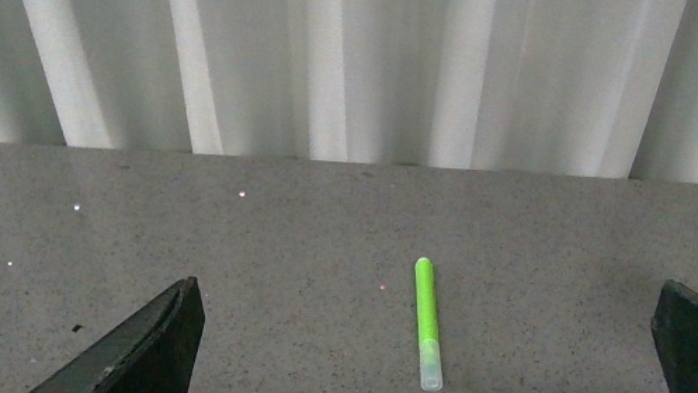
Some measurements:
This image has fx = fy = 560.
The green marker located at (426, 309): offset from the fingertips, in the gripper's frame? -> 36 millimetres to the right, then 249 millimetres down, then 270 millimetres forward
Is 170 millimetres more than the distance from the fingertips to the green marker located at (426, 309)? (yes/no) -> No
